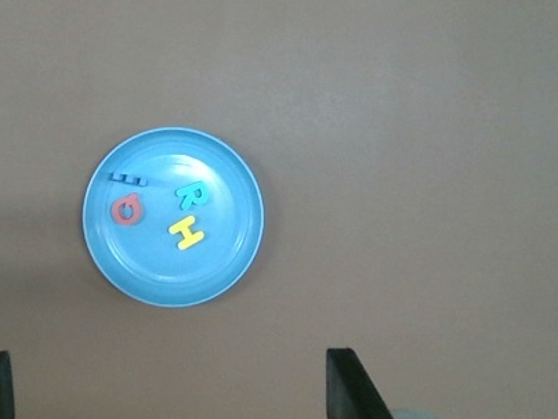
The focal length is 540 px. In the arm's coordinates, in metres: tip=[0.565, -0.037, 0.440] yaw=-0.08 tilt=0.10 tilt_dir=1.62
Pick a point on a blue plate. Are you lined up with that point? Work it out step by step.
Blue plate: at (173, 208)
Where the gripper would land: (198, 210)
Offset right in the image ≈ -0.027 m
Offset up in the image ≈ 0.003 m
Image right, in the arm's axes = (cos(yaw), sin(yaw)) = (cos(-0.08), sin(-0.08)) = (0.997, -0.080)
Image up, in the arm's axes = (-sin(yaw), cos(yaw)) = (0.080, 0.997)
Move = offset right × image right + offset up × image up = -0.027 × (0.997, -0.080) + 0.003 × (0.080, 0.997) = (-0.027, 0.005) m
New position = tip + move = (0.565, -0.037) + (-0.027, 0.005) = (0.538, -0.032) m
Length of the move = √((-0.027)² + 0.005²) = 0.027 m
Lined up (within 0.02 m)? 0.027 ≥ 0.02, so no
